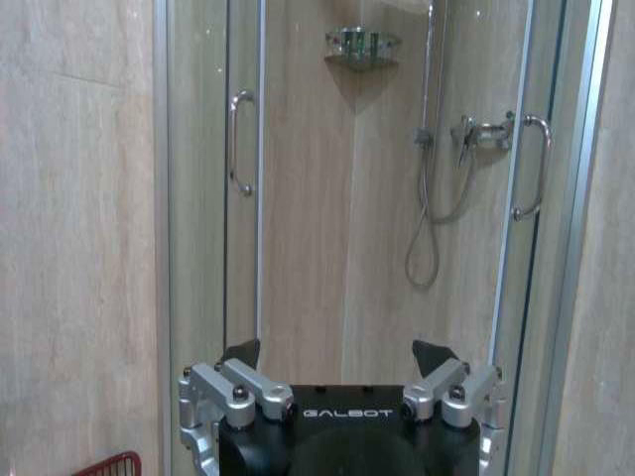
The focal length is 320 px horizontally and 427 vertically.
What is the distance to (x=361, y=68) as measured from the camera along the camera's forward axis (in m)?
1.364

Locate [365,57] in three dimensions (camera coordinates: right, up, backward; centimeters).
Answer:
(17.6, 55.5, -130.3)

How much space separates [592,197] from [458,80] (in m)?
0.482

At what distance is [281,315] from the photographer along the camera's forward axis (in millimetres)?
1288

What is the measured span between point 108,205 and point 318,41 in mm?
853

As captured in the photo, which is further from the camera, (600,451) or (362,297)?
(362,297)

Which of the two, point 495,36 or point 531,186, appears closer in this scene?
point 531,186

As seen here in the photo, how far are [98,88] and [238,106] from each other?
465 millimetres

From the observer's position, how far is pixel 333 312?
1483 millimetres

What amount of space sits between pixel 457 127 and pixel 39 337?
4.265 feet

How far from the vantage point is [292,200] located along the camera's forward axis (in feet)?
4.126

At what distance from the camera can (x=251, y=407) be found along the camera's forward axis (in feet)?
0.406

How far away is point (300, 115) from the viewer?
1.240m

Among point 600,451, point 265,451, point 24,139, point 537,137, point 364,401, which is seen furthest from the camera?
point 600,451

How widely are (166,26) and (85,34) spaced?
187 millimetres

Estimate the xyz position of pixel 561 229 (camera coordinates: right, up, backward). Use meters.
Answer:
(0.646, 0.025, -0.876)

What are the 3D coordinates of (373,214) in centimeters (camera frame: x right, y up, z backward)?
(22.2, 8.8, -138.9)

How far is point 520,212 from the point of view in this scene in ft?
2.113

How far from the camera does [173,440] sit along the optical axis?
968 mm

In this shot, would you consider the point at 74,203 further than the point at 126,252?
No

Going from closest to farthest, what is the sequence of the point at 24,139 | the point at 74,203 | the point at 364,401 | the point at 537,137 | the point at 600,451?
1. the point at 364,401
2. the point at 537,137
3. the point at 24,139
4. the point at 74,203
5. the point at 600,451

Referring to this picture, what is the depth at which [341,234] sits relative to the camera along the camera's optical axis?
57.51 inches

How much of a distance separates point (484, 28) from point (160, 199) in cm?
108.3
